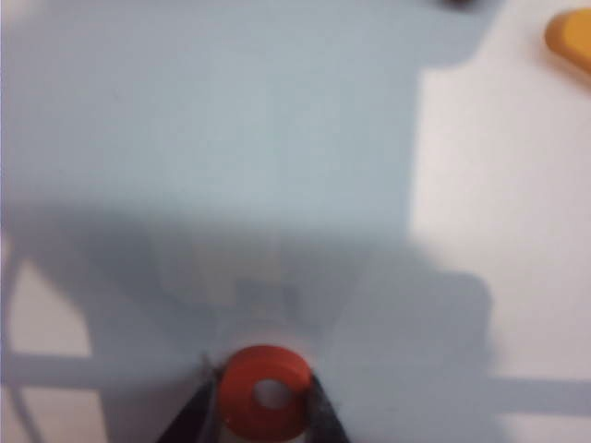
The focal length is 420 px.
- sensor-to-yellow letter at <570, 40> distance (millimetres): 71
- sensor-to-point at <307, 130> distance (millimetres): 81
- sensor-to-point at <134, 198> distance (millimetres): 88
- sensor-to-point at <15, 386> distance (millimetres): 106
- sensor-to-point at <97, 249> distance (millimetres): 92
